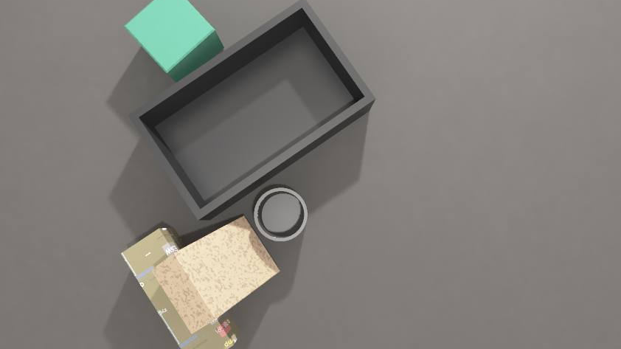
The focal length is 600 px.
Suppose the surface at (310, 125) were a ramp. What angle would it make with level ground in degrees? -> 0
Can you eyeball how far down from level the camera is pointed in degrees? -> 86
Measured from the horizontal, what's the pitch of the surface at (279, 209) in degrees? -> 0
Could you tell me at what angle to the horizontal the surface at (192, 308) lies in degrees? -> 34
